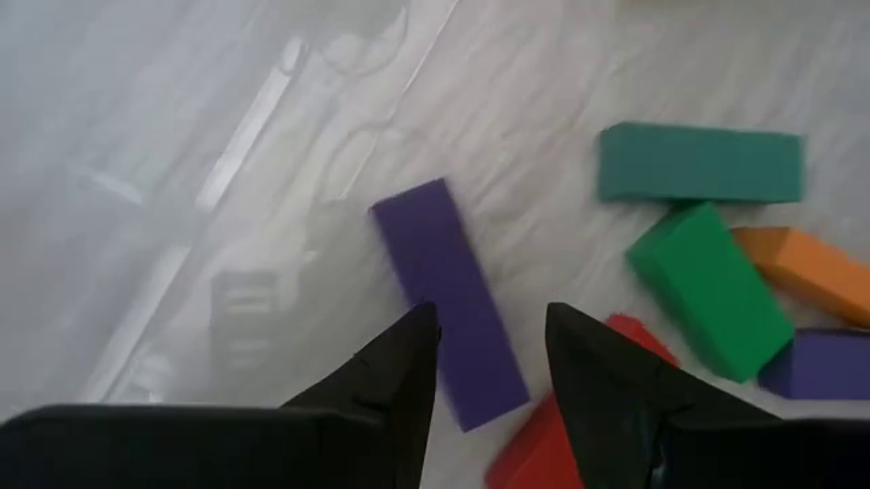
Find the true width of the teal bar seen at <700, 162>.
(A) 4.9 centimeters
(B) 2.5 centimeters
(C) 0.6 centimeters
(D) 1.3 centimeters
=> B
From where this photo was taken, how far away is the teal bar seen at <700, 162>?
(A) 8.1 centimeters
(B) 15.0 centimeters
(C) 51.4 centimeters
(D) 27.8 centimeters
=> B
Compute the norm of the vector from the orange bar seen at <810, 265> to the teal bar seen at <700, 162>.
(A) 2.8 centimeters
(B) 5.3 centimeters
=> B
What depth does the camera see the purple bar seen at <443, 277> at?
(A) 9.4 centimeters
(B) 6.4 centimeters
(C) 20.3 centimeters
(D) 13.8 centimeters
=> D
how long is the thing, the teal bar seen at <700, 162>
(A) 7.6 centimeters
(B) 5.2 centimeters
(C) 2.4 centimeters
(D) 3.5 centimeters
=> A
